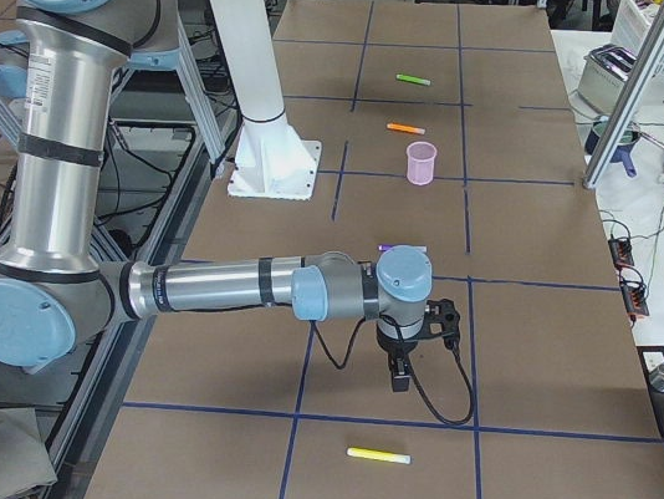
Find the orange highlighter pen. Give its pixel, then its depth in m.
(392, 126), 1.614 m
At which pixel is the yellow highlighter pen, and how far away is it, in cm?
(359, 453), 97.1 cm
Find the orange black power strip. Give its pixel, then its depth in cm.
(634, 294), 129.1 cm
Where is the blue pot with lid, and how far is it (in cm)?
(631, 136), 163.7 cm
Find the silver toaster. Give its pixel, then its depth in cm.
(606, 69), 177.2 cm
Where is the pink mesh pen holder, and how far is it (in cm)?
(420, 163), 138.3 cm
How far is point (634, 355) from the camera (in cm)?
111.4
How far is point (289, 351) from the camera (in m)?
1.118
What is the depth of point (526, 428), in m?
1.007
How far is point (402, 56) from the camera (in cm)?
189.4
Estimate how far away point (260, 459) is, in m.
0.971
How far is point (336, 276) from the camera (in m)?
0.624
